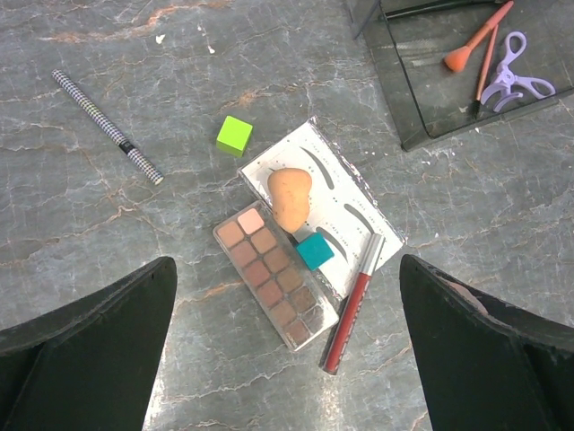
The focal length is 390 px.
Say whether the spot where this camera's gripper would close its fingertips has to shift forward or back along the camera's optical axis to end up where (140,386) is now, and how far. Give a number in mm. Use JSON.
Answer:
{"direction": "back", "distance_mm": 36}

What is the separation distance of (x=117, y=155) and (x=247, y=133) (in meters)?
0.12

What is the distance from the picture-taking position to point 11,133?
325 millimetres

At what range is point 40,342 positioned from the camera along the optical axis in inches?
2.85

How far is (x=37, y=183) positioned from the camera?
0.32m

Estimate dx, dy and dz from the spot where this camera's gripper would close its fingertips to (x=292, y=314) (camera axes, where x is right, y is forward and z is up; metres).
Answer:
(0.006, 0.192, -0.068)

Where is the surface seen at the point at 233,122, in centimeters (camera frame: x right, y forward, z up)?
(-4.6, 33.6, 8.0)

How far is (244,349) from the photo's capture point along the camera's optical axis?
335 millimetres

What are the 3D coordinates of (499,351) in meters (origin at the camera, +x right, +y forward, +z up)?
(0.043, 0.078, -0.028)

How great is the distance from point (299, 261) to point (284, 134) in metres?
0.12

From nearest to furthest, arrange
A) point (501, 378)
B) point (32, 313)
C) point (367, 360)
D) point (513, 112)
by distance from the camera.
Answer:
point (501, 378), point (32, 313), point (367, 360), point (513, 112)

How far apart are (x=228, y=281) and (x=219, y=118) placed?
0.489 ft

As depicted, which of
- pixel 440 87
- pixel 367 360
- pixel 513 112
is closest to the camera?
pixel 367 360

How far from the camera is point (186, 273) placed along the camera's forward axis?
13.20 inches

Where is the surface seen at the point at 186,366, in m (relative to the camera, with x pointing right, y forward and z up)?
(-0.085, 0.325, -0.127)

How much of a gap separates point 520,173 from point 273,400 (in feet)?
1.13

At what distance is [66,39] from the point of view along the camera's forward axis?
0.34m

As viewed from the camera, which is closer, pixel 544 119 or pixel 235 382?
pixel 235 382

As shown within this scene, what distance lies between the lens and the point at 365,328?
14.09 inches

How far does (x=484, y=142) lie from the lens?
411mm

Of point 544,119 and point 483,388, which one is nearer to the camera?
point 483,388

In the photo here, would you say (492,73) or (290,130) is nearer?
(290,130)

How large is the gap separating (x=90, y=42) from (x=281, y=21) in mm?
180

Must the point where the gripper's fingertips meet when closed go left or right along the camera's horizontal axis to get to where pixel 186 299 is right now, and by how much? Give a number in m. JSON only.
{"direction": "left", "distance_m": 0.085}

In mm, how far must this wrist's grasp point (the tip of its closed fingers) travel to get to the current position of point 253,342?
211

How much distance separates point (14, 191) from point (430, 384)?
0.34 m

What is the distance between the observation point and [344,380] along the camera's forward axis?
347 millimetres
